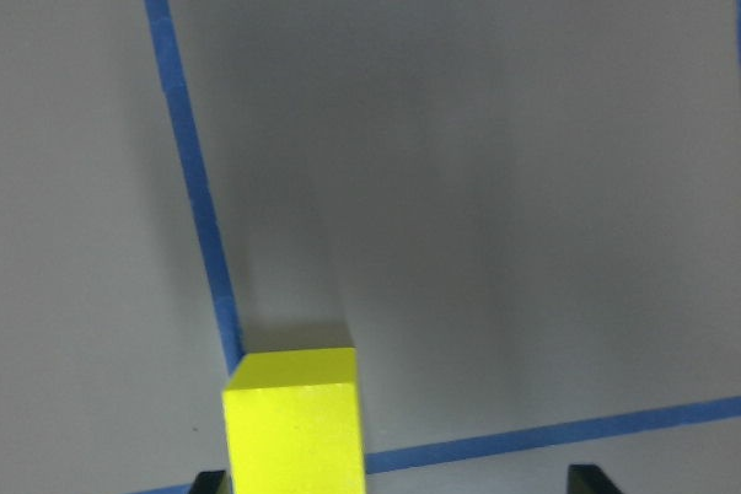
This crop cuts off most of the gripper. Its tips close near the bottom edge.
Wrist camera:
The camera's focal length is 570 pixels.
Operator: For alignment with the block, is a rightward move of the end effector required? Return a boolean.
Robot: False
Operator: How far does the arm still need to advance before the fingertips are even with the block?
Robot: 2.0 in from the fingertips.
